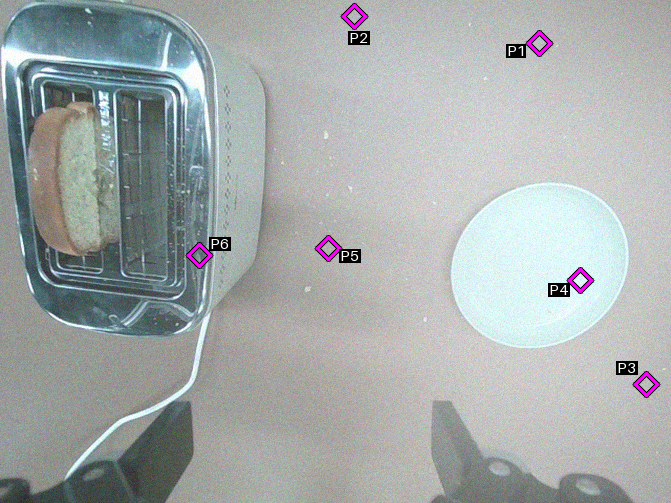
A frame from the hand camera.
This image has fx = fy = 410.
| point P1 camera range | 419 millimetres |
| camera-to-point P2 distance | 420 millimetres |
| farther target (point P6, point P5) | point P5 |
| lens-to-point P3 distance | 520 millimetres |
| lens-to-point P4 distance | 481 millimetres |
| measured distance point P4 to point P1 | 270 millimetres |
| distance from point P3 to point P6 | 570 millimetres |
